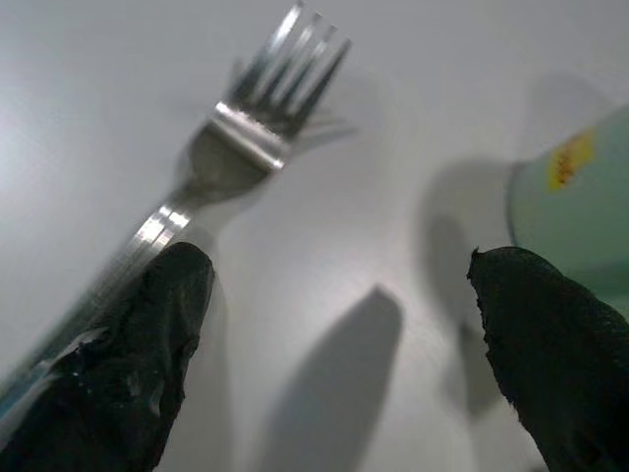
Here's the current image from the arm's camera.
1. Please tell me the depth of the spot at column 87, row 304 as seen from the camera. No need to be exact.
94 millimeters
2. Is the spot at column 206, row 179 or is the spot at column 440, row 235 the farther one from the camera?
The spot at column 440, row 235
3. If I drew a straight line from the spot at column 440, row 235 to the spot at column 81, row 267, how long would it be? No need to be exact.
105 millimeters
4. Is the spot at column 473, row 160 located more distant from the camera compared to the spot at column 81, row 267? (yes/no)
Yes
